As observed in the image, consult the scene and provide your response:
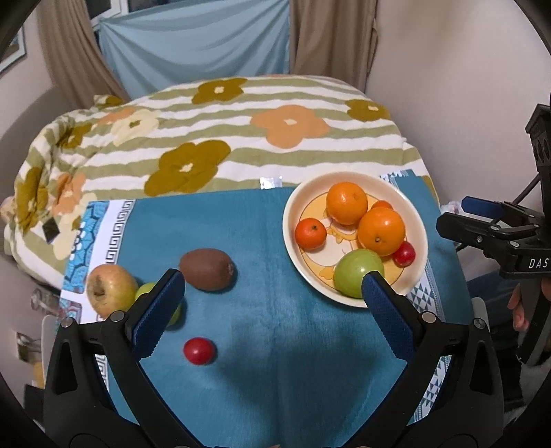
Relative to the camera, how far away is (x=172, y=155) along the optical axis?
65.8 centimetres

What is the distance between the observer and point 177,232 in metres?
0.280

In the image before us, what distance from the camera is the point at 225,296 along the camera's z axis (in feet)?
0.756

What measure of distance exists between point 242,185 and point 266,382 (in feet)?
1.563

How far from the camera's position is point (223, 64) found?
115.2 cm

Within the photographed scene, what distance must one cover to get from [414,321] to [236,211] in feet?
0.883

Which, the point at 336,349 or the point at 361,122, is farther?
the point at 361,122

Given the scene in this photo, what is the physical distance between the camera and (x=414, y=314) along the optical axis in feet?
0.210

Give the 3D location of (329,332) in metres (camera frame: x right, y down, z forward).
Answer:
(0.062, 0.137, 0.205)

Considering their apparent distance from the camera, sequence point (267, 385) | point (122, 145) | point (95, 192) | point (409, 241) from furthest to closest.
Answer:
1. point (122, 145)
2. point (95, 192)
3. point (409, 241)
4. point (267, 385)

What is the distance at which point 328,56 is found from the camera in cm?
105.9

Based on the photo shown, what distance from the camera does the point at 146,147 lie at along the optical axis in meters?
0.695

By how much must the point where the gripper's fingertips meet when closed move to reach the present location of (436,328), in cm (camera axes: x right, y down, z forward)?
(6.1, 0.9, -7.8)

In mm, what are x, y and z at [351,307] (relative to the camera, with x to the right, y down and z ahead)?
(91, 114, 221)

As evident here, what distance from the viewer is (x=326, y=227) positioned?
279 millimetres

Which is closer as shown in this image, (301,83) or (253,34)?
(301,83)

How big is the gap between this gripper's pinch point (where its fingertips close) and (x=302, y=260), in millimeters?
114

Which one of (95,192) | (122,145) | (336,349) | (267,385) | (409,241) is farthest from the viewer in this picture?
(122,145)

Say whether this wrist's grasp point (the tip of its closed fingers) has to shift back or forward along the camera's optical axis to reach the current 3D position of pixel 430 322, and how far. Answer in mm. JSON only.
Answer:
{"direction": "back", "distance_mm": 74}

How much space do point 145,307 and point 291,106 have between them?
893 millimetres

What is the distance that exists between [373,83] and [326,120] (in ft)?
2.192

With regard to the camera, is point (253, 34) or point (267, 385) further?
point (253, 34)

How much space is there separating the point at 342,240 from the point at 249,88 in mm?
921

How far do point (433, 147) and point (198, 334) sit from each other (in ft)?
3.419

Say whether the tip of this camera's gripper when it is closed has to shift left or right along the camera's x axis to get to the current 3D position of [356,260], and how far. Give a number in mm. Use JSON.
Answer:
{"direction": "right", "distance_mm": 84}

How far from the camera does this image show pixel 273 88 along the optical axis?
900 millimetres

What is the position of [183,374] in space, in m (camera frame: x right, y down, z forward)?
(-0.103, 0.185, 0.170)
